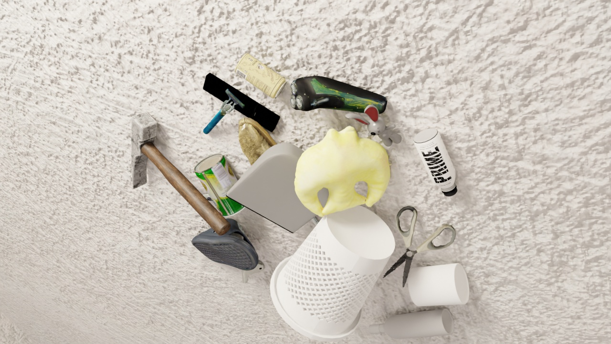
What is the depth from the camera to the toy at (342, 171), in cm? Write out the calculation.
Edge pixels: (295, 171), (390, 171)
Actual span across the view ~ 15.9 cm
Span in the image = 390 - 295 = 95 px
Focal length ~ 440 px
Depth = focal length * actual span / span in the image = 440 * 15.9 / 95 = 73.6 cm
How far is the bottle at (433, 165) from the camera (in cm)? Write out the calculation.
Edge pixels: (423, 130), (453, 195)
Actual span across the view ~ 11.3 cm
Span in the image = sqrt((453 - 423)**2 + (195 - 130)**2) = 72 px
Depth = focal length * actual span / span in the image = 440 * 11.3 / 72 = 69.1 cm
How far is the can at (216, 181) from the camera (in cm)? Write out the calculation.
Edge pixels: (206, 157), (235, 213)
Actual span across the view ~ 13.1 cm
Span in the image = sqrt((235 - 206)**2 + (213 - 157)**2) = 63 px
Depth = focal length * actual span / span in the image = 440 * 13.1 / 63 = 91.5 cm
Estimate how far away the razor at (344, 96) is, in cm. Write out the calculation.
Edge pixels: (291, 95), (386, 98)
Actual span across the view ~ 14.7 cm
Span in the image = sqrt((386 - 291)**2 + (98 - 95)**2) = 95 px
Depth = focal length * actual span / span in the image = 440 * 14.7 / 95 = 68.1 cm
